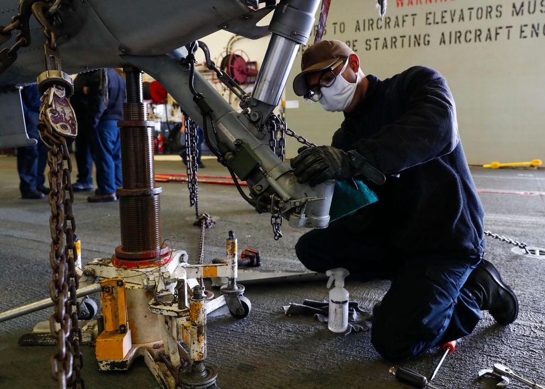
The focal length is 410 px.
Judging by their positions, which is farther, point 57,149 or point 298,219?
point 298,219

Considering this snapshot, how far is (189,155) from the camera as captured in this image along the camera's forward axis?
1949 mm

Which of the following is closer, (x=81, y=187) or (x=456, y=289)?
(x=456, y=289)

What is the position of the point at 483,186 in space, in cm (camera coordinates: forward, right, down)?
(583, 299, -11)

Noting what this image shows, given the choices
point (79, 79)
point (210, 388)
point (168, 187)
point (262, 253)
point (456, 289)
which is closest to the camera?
point (210, 388)

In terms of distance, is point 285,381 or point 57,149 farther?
point 285,381

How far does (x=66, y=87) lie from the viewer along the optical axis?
1116mm

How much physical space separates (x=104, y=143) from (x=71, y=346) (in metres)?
4.09

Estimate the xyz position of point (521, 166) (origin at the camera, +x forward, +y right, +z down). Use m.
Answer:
(8.01, 4.85, -0.55)

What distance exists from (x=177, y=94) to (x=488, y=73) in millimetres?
8216

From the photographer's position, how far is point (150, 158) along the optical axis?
5.34 ft

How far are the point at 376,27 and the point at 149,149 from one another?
27.0 ft

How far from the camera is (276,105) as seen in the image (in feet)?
4.76

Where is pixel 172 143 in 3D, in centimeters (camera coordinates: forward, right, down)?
(281, -68, -35)

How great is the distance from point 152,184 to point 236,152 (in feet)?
1.37

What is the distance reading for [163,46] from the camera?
54.7 inches

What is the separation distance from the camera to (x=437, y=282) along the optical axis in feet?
5.25

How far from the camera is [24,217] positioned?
13.6 feet

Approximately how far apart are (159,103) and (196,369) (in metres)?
10.7

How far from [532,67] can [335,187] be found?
319 inches

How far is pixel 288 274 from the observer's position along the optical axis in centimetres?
231

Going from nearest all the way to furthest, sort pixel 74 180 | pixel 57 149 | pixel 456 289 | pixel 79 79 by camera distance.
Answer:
pixel 57 149
pixel 456 289
pixel 79 79
pixel 74 180

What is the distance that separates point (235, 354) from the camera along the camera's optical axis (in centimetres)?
162
